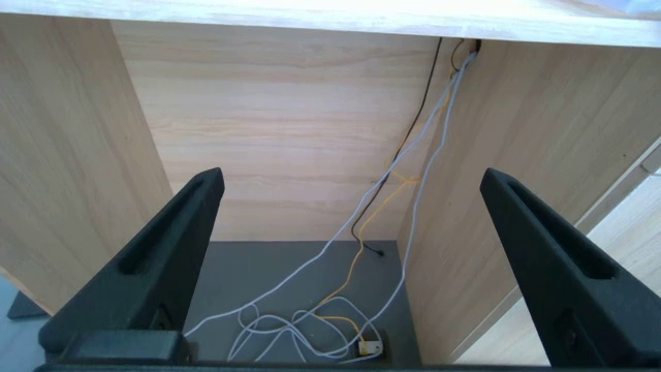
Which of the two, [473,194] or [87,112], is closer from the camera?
[87,112]

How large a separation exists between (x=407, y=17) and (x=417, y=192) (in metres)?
0.78

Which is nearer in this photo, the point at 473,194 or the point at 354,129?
the point at 473,194

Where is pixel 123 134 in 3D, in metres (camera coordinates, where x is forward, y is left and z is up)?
(0.707, 0.423, 0.132)

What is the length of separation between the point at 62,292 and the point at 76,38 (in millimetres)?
416

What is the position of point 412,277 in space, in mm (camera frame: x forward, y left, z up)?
(1054, -255, -241)

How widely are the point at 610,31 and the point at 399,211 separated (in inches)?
33.62

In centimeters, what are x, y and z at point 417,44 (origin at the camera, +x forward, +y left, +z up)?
(71.5, -18.6, 32.2)

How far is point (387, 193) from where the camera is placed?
1041 mm

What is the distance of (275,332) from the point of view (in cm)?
100.2

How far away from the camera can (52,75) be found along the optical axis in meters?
0.51

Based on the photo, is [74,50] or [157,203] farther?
[157,203]

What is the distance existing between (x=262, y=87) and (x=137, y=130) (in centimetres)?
29.3

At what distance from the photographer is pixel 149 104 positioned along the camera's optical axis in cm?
77.4

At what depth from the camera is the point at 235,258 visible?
1.12m

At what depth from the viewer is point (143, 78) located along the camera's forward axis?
0.73 metres

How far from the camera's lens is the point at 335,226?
1.15m

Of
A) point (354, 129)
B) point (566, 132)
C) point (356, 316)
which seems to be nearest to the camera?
point (566, 132)

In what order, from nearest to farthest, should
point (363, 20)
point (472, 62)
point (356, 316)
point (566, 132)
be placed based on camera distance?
point (363, 20) < point (566, 132) < point (472, 62) < point (356, 316)

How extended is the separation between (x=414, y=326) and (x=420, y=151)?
52.1 centimetres

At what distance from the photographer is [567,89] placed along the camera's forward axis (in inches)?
18.48

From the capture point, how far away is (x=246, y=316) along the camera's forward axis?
1.02 m

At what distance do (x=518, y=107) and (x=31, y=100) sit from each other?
0.73 m
